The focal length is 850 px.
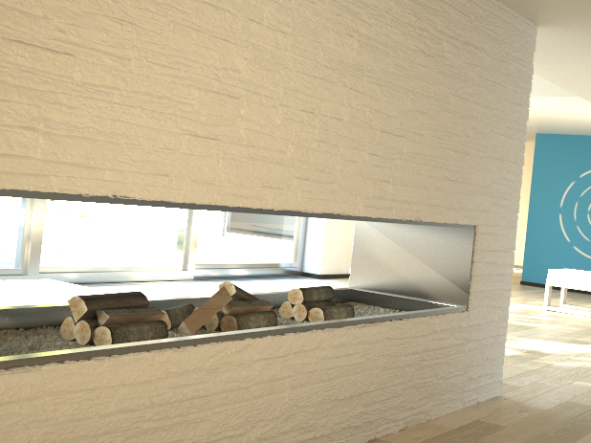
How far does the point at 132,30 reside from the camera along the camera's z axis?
219cm

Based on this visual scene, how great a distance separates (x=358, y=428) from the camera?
3.28 metres

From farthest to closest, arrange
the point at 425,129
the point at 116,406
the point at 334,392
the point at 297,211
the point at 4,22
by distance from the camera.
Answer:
the point at 425,129
the point at 334,392
the point at 297,211
the point at 116,406
the point at 4,22

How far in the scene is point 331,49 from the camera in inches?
114

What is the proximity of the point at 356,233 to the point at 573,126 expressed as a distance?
23.8 feet

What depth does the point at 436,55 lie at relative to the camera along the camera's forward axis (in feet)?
11.5

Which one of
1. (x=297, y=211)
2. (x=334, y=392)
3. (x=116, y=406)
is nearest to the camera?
(x=116, y=406)

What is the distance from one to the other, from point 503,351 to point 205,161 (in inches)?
98.8

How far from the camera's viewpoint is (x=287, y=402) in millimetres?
2880

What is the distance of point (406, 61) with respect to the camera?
3.31 meters

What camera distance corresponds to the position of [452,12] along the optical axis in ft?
11.7

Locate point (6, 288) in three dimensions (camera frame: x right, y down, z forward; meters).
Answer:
(-1.50, 0.35, 4.56)

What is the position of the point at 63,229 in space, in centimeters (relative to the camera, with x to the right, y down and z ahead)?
(-193, 6, 726)

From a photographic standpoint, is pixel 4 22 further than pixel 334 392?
No

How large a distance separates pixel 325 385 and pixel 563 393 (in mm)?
2092

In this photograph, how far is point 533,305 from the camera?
923 centimetres

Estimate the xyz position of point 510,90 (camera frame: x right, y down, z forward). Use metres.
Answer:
(1.07, -0.65, 4.14)

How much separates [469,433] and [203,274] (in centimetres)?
544

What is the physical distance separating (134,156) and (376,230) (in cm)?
225

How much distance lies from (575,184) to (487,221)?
814 centimetres

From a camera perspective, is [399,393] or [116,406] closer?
[116,406]

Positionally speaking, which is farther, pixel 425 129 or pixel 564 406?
pixel 564 406

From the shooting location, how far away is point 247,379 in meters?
2.70
